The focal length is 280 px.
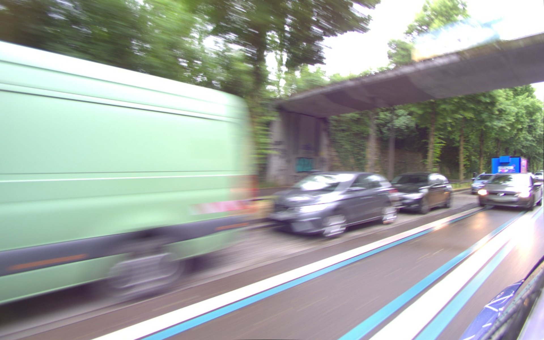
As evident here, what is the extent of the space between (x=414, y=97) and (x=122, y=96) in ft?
44.9

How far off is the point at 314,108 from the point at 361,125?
8288 mm

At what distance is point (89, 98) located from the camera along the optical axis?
292cm

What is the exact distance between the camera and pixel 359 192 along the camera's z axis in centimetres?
677

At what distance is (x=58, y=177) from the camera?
2.67 m

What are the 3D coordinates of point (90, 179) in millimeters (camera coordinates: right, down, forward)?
(-1788, 121, 2831)

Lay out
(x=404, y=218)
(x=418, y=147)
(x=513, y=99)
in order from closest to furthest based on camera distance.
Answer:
1. (x=404, y=218)
2. (x=513, y=99)
3. (x=418, y=147)

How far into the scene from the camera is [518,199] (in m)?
10.7

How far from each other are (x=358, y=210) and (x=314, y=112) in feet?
38.1

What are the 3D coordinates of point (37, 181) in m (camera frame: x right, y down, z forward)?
(-2.11, 0.13, 2.56)

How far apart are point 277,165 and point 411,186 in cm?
786

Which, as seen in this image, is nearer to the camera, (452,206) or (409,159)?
(452,206)

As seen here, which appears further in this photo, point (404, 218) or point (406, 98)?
point (406, 98)

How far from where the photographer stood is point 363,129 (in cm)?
2290

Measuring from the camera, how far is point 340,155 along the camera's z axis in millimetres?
21151

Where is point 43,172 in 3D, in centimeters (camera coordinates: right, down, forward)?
(-208, 5, 260)

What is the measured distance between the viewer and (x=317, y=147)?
18.4 metres

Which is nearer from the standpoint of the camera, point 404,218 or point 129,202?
point 129,202

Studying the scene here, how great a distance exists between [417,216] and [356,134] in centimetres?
1458

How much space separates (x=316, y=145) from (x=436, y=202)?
902cm

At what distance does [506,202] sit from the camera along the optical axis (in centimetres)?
1100

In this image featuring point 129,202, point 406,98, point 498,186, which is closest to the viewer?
point 129,202

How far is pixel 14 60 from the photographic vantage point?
101 inches
